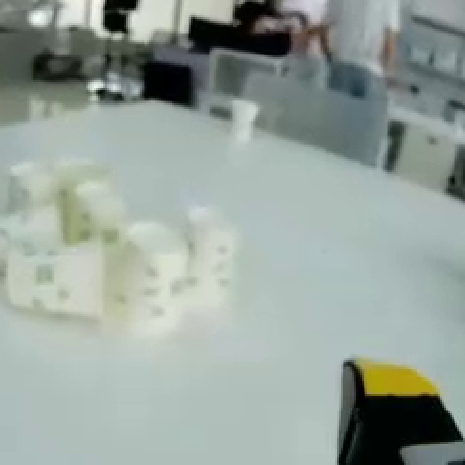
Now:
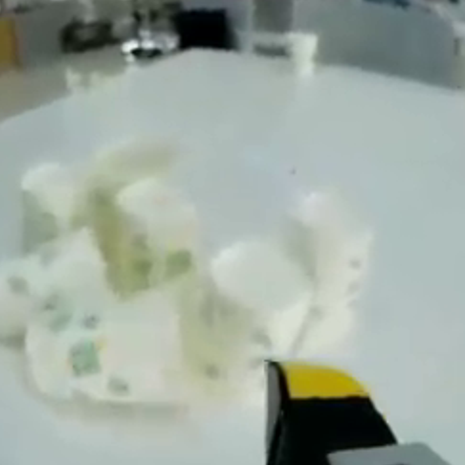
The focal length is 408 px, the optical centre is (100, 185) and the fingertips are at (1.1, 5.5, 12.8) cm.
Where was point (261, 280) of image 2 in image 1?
[156, 241]
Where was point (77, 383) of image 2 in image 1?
[37, 290]
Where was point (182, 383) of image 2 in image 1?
[101, 303]
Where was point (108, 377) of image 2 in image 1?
[58, 288]
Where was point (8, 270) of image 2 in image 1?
out of view
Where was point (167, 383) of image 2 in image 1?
[92, 298]
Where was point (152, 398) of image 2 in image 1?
[81, 310]
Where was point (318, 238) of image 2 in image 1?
[198, 229]
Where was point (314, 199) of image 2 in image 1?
[204, 210]
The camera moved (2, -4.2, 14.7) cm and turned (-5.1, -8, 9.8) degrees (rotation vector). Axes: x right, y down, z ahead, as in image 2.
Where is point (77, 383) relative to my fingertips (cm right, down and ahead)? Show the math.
Match in image 1: (37, 290)
Lens distortion: too large to triangulate
Depth by eye ≈ 19.8 cm
Right of the camera ≈ -1.2 cm
Down from the camera ≈ 10.5 cm
Offset = (right, down, depth) - fingertips = (-1.2, 10.5, 19.8) - (1.1, 5.5, 12.8) = (-2.3, 5.0, 7.0) cm
Would closing now pinch that exact spot? no
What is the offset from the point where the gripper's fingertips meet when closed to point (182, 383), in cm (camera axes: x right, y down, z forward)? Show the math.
Match in image 1: (101, 303)
Lens distortion: too large to triangulate
Depth by eye ≈ 20.1 cm
Right of the camera ≈ 4.5 cm
Down from the camera ≈ 10.8 cm
Offset = (right, down, depth) - fingertips = (4.5, 10.8, 20.1) - (1.1, 5.5, 12.8) = (3.4, 5.3, 7.3) cm
Would closing now pinch that exact spot? no
